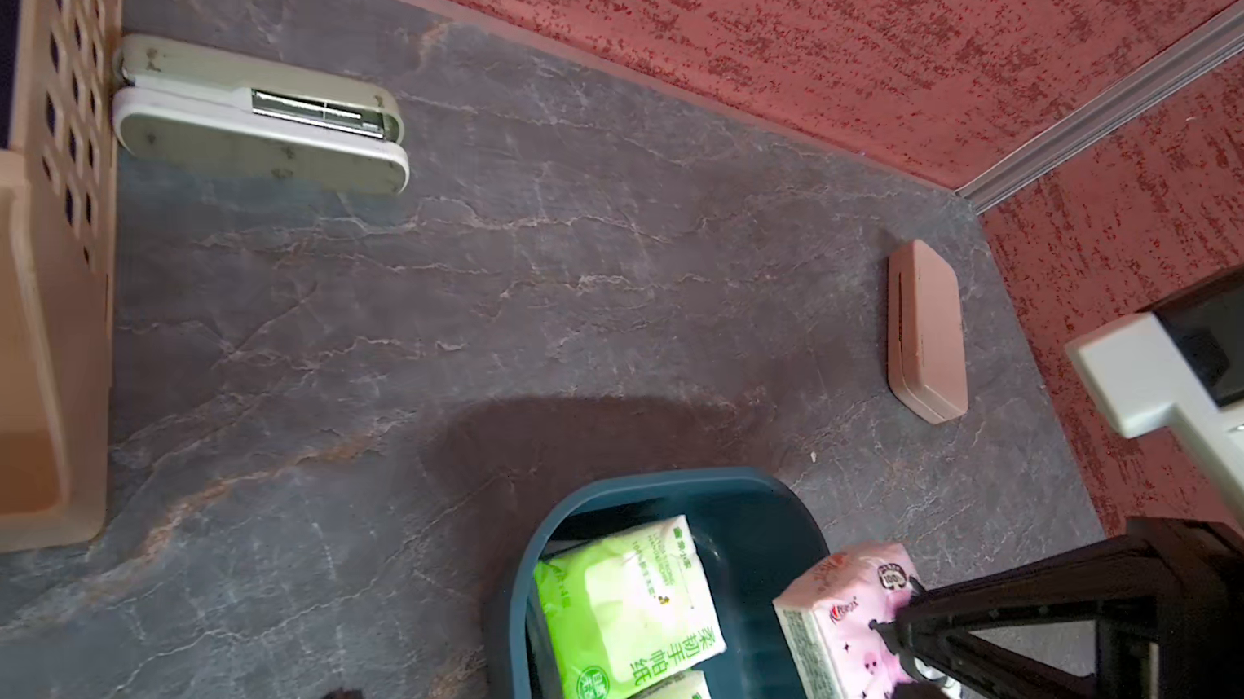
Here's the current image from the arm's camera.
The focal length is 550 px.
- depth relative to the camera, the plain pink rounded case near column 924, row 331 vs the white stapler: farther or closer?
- farther
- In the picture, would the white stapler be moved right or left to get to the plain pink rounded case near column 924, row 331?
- right
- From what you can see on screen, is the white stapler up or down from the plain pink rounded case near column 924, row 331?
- up
